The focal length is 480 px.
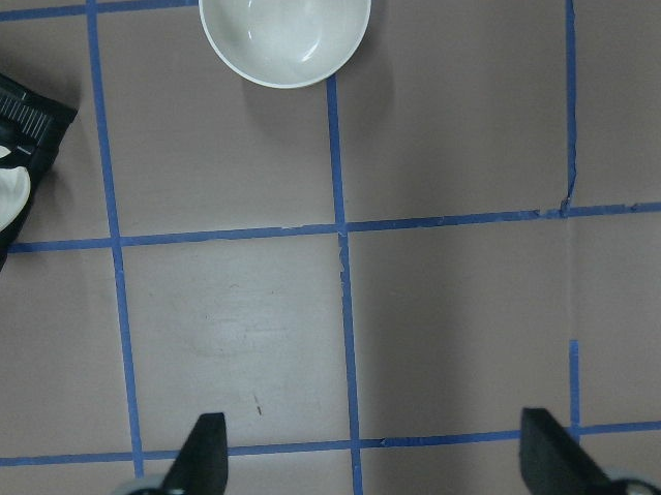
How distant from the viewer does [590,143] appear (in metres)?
0.491

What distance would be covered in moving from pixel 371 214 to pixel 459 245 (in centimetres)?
9.8

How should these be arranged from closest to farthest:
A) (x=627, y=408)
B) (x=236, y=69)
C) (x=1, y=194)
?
(x=236, y=69)
(x=1, y=194)
(x=627, y=408)

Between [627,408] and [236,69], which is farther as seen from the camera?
[627,408]

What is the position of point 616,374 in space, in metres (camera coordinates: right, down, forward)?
(0.307, 0.137, 0.513)

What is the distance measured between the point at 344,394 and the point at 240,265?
180 mm

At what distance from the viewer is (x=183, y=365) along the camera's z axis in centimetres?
51.9

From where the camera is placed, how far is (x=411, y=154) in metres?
0.494

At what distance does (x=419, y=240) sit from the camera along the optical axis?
50.2 centimetres

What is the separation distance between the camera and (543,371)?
514mm

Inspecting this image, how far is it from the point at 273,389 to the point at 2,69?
1.429ft

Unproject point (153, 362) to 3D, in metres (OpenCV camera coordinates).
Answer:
(-0.191, 0.124, 0.519)

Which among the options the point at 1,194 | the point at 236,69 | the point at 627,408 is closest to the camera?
the point at 236,69

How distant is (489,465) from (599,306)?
0.209m

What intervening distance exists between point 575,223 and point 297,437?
374 mm

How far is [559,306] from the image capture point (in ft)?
1.662

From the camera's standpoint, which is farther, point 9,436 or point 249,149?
point 9,436

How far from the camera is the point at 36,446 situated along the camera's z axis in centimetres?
53.0

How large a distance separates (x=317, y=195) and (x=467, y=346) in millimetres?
227

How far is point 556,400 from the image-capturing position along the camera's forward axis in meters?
0.517

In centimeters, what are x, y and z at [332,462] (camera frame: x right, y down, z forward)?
(0.2, 23.7, 52.7)

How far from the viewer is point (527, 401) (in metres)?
0.517

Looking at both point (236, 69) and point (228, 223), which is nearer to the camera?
point (236, 69)
